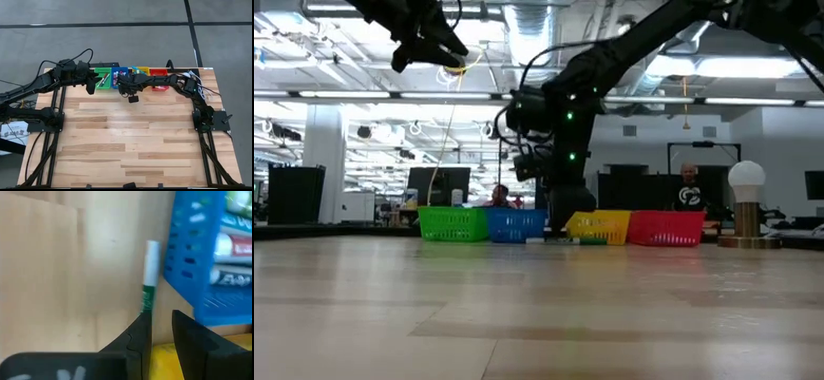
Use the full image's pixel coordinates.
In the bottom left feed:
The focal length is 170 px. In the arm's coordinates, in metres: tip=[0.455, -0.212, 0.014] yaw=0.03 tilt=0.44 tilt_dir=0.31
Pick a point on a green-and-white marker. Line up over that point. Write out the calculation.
Green-and-white marker: pixel (148, 277)
Where the gripper would land: (150, 307)
Offset right in the picture: about -0.002 m
Offset up in the picture: about 0.022 m
Picture right, in the arm's axes = (cos(yaw), sin(yaw)) = (cos(0.03), sin(0.03)) = (1.000, 0.030)
Picture up, in the arm's axes = (-sin(yaw), cos(yaw)) = (-0.030, 1.000)
Move = offset right * picture right + offset up * picture up = -0.002 * (1.000, 0.030) + 0.022 * (-0.030, 1.000) = (-0.003, 0.022) m
Target = tip + move = (0.455, -0.212) + (-0.003, 0.022) = (0.452, -0.190) m
Length of the move = sqrt((-0.003)^2 + 0.022^2) = 0.022 m
Lined up before the move (within 0.02 m)? 0.022 >= 0.02, so no
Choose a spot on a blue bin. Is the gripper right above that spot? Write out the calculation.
Blue bin: pixel (239, 269)
Where the gripper would land: (150, 307)
Offset right in the picture: about 0.071 m
Offset up in the picture: about 0.025 m
Picture right, in the arm's axes = (cos(yaw), sin(yaw)) = (cos(0.03), sin(0.03)) = (1.000, 0.030)
Picture up, in the arm's axes = (-sin(yaw), cos(yaw)) = (-0.030, 1.000)
Move = offset right * picture right + offset up * picture up = 0.071 * (1.000, 0.030) + 0.025 * (-0.030, 1.000) = (0.070, 0.027) m
Target = tip + move = (0.455, -0.212) + (0.070, 0.027) = (0.525, -0.185) m
Length of the move = sqrt(0.070^2 + 0.027^2) = 0.075 m
Lined up (within 0.02 m)? 0.075 >= 0.02, so no
